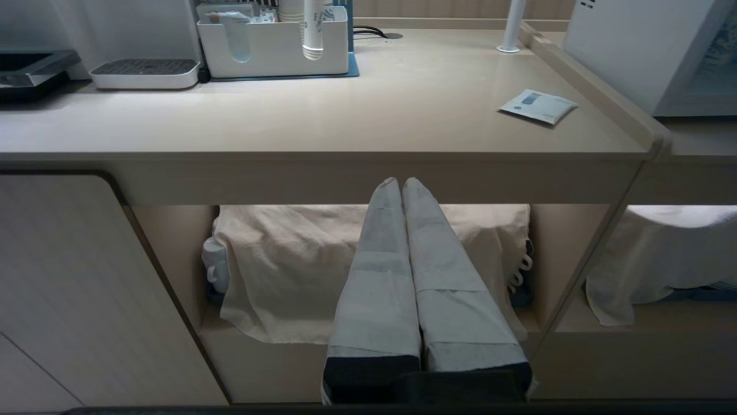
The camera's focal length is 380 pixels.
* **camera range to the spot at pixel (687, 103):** 59.7 cm
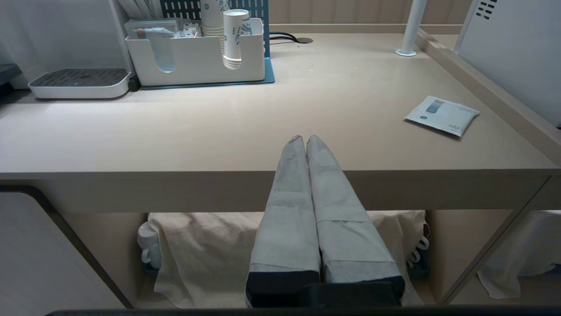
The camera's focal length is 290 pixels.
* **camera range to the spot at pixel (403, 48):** 78.2 cm
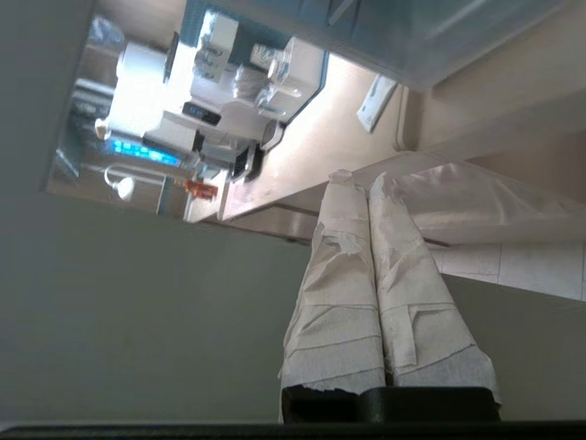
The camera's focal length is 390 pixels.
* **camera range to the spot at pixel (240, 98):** 135.6 cm
